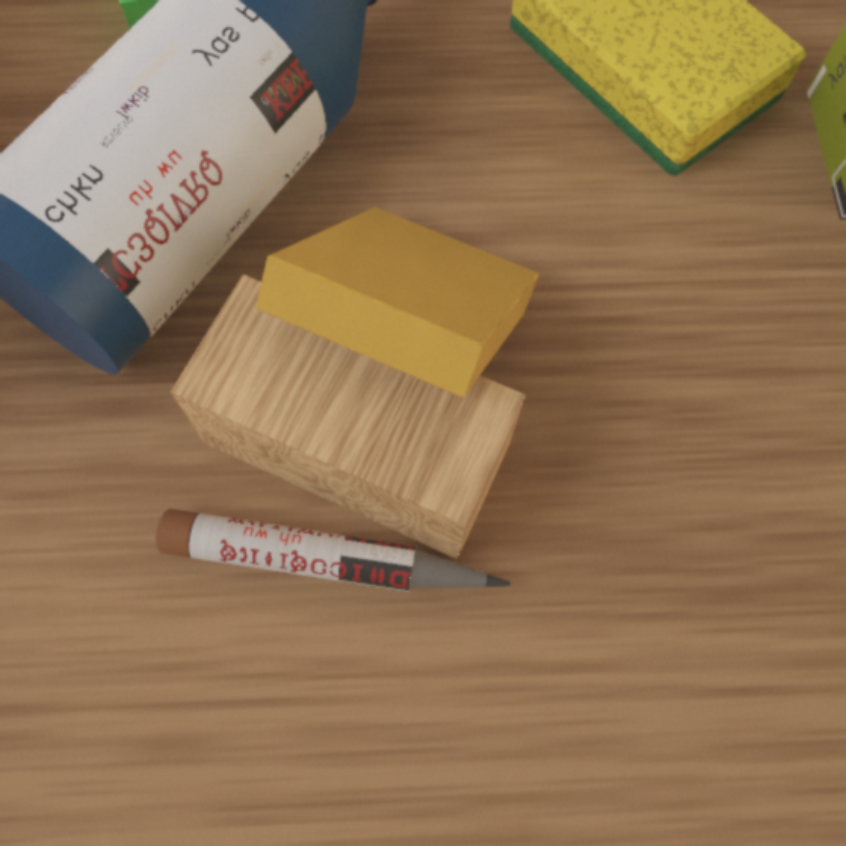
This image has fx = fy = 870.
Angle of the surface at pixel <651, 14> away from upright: 90 deg
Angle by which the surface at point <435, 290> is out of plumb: 47 deg
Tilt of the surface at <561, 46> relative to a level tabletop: 88 deg
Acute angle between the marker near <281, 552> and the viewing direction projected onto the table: 84 deg
